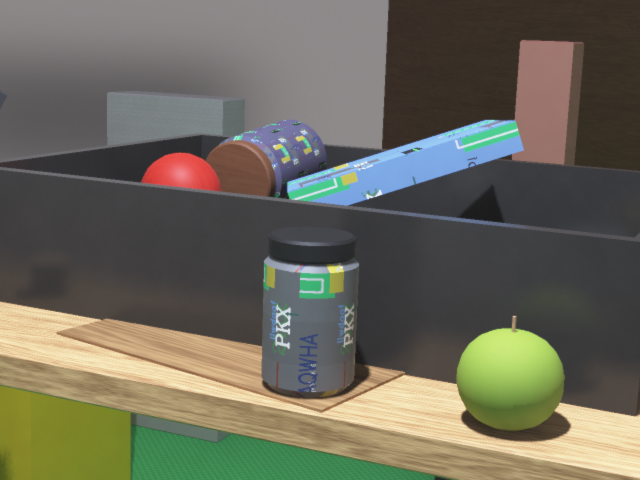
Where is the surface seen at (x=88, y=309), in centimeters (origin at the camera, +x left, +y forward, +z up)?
(19.9, 89.5, -6.0)

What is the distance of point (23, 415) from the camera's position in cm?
224.5

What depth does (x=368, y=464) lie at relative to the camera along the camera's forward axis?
2883 millimetres

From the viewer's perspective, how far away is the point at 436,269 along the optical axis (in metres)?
0.750

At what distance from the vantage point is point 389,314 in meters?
0.772

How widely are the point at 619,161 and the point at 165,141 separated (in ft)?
13.099

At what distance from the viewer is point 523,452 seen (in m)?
0.638

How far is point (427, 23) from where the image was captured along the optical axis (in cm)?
601.7

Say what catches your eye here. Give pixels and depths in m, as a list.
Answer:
- book (409, 164): 0.916 m

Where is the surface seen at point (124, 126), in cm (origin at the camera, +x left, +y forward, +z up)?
(55.2, 293.8, 32.1)

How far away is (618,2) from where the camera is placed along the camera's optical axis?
4.794 m

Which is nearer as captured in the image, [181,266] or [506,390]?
[506,390]

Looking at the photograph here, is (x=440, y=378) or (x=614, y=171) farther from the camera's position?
(x=614, y=171)

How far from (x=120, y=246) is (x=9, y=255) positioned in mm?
122

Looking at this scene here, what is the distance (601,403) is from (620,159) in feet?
14.234

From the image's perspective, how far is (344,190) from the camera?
0.917 meters

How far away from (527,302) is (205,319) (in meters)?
0.267

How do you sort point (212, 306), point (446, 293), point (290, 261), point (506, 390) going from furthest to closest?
point (212, 306) → point (446, 293) → point (290, 261) → point (506, 390)
